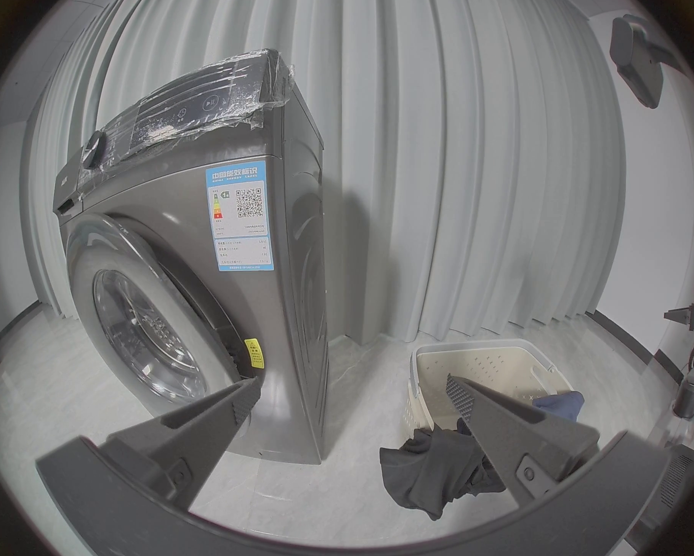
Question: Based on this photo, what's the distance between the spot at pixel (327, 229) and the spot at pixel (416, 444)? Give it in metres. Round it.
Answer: 0.69 metres

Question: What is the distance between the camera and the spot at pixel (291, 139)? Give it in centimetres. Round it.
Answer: 20 centimetres

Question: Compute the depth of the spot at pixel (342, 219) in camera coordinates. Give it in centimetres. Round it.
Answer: 77 centimetres

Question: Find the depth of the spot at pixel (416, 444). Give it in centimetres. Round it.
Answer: 26 centimetres

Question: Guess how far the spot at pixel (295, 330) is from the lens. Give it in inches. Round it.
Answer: 10 inches

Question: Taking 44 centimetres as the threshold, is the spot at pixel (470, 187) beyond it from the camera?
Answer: yep

